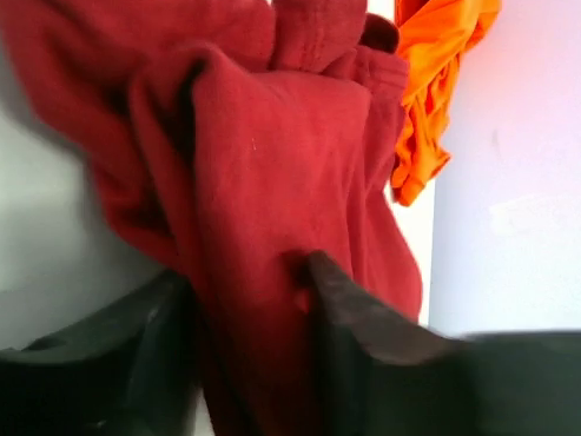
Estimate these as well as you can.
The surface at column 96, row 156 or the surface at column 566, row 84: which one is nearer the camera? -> the surface at column 96, row 156
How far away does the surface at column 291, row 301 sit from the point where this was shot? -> approx. 11.6 cm
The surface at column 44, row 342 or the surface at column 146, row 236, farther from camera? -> the surface at column 146, row 236
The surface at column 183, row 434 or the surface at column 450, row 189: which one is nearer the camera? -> the surface at column 183, row 434
